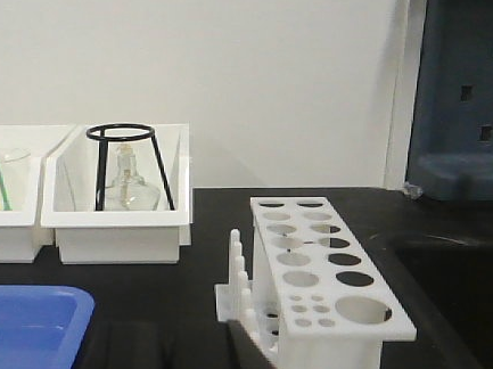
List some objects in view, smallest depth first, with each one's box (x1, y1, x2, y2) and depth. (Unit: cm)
1. white plastic bin: [41, 124, 191, 264]; 59.6 cm
2. glass flask: [105, 144, 161, 211]; 67.3 cm
3. black metal ring stand: [85, 123, 175, 211]; 68.4 cm

